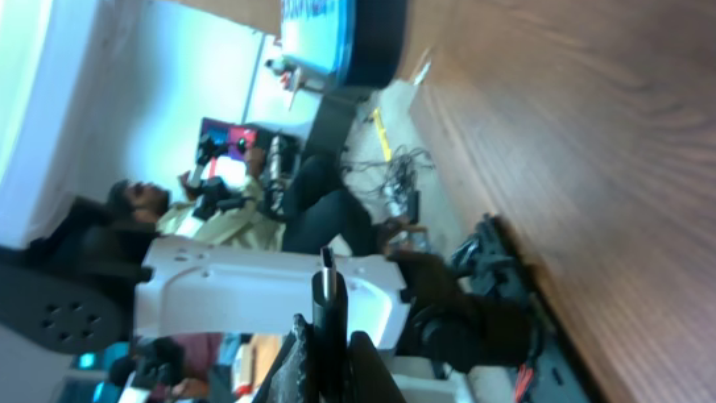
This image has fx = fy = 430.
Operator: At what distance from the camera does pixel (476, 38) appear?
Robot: It's 65.9 cm away.
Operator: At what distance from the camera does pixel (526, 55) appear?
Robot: It's 53.2 cm away.
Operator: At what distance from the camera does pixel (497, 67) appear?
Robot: It's 58.6 cm away.
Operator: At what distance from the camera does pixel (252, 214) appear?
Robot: It's 172.7 cm away.
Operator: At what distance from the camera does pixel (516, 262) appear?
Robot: It's 45.5 cm away.
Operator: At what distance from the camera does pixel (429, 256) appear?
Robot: It's 39.2 cm away.
